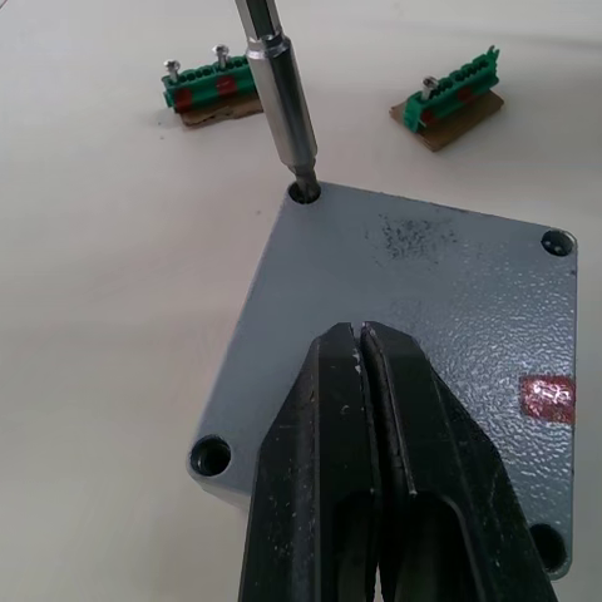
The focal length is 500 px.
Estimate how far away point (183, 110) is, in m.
0.20
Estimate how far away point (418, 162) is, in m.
0.19
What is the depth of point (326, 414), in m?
0.07
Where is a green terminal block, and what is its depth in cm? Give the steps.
Location: (442, 97)
Endpoints: (403, 115), (495, 65)
Size in pixels = √((495 − 403)² + (115 − 65)²) = 105 px
Physical size ≈ 4.2 cm
Distance = focal length × physical size / size in pixels = 500 × 4.2 / 105 = 20.0 cm
